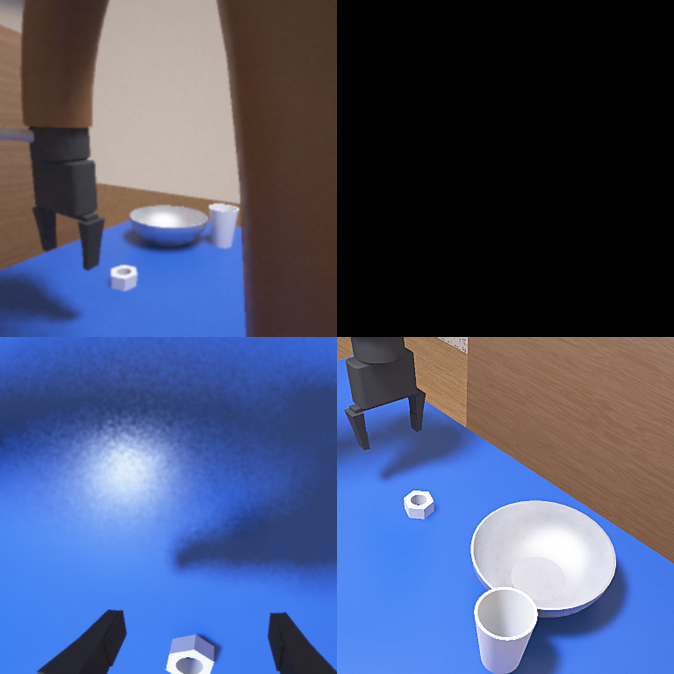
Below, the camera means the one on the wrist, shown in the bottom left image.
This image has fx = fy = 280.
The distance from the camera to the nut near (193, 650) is 8.4 inches.
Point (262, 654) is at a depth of 9.1 inches.
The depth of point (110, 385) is 7.4 inches.
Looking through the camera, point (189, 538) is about 8.2 inches away.
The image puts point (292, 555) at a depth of 7.9 inches.
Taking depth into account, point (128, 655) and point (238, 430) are 9.0 inches apart.
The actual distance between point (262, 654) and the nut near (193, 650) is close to 2.8 inches.
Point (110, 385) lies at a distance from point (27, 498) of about 4.6 inches.
